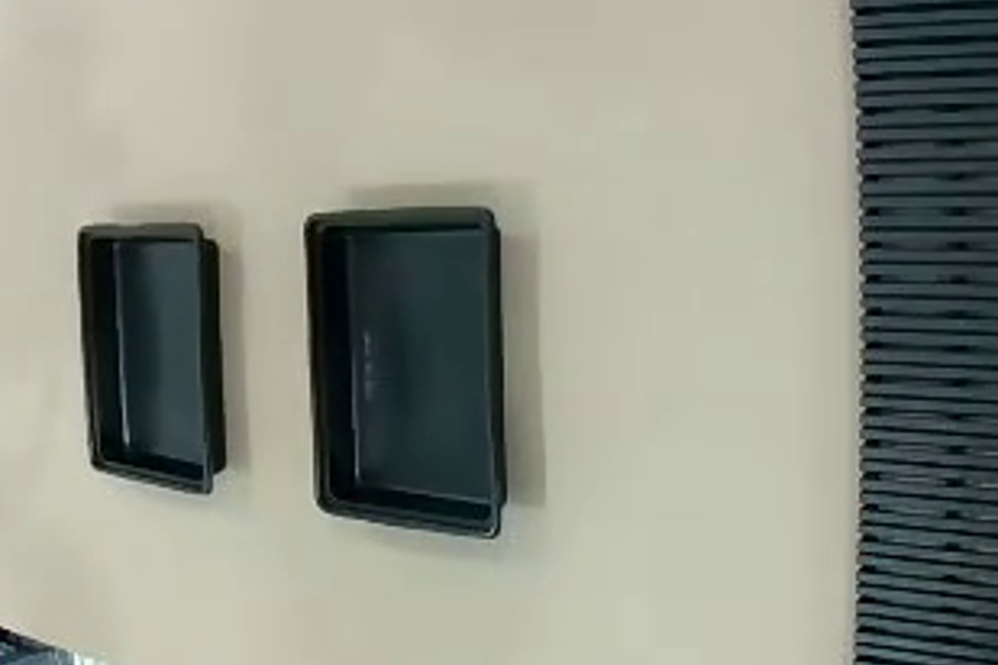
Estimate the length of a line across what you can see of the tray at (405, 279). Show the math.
Real size ~ 19.0 cm
Opposite edges: (402, 210), (410, 526)
Size in pixels = sqrt((410 - 402)**2 + (526 - 210)**2) = 316 px
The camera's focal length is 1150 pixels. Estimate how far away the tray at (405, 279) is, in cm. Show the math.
Distance = focal length * real size / size in pixels = 1150 * 19.0 / 316 = 69.1 cm
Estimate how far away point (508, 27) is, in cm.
63.4
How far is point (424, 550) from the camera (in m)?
0.734
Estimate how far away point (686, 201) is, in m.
0.594
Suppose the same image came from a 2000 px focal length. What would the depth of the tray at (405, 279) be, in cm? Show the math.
Distance = focal length * real size / size in pixels = 2000 * 19.0 / 316 = 120.3 cm
